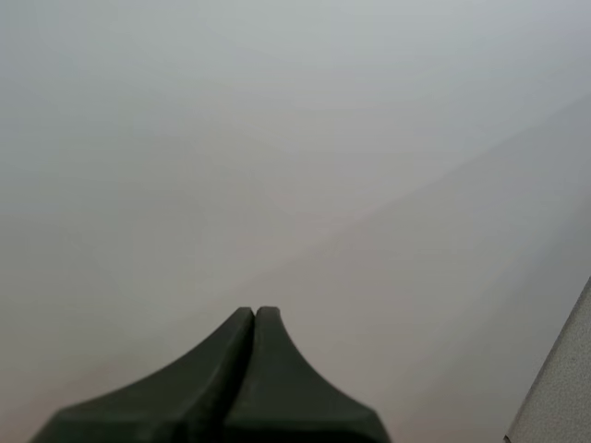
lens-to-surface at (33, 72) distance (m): 0.301
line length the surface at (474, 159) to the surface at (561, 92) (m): 0.097
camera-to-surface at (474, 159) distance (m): 0.362
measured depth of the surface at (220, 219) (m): 0.375
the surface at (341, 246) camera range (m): 0.398
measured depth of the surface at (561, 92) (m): 0.339
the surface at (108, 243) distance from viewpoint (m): 0.380
